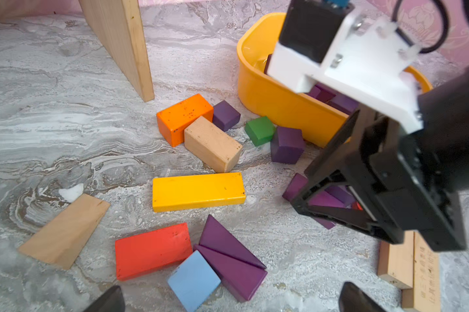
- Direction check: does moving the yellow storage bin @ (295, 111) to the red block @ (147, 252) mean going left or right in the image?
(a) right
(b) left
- (b)
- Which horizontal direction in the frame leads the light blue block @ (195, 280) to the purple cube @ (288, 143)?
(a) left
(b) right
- (b)
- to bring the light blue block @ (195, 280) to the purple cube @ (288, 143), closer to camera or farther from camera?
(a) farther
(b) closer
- (a)
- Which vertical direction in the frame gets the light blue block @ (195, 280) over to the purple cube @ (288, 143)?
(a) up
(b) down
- (a)
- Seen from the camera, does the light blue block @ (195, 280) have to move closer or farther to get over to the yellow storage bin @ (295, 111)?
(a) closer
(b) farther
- (b)
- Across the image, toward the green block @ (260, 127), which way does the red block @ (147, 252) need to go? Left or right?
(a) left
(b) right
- (b)
